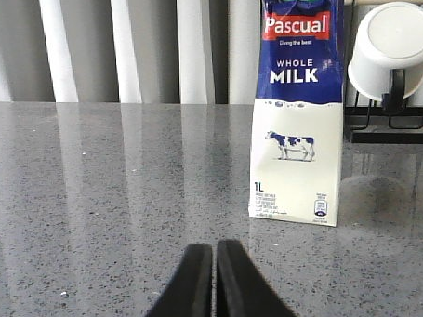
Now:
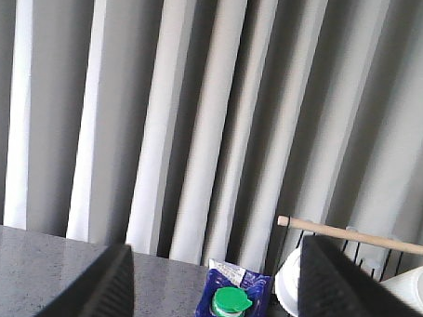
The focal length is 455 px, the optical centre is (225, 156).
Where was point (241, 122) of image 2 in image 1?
out of view
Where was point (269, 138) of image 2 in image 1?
out of view
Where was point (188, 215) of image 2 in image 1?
[240, 50]
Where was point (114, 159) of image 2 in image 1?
[150, 3]
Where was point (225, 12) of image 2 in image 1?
out of view
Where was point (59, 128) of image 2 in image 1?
out of view
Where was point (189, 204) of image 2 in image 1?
[238, 37]
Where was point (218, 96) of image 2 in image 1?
out of view
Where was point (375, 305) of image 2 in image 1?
on the gripper
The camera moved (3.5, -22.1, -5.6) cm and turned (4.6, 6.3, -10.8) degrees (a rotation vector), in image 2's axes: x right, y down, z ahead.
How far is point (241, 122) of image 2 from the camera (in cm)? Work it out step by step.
Match in image 1: out of view, so can't triangulate
Depth by eye ≈ 76.8 cm
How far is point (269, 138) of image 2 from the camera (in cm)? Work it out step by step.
Match in image 1: out of view, so can't triangulate
Depth by eye ≈ 78.7 cm
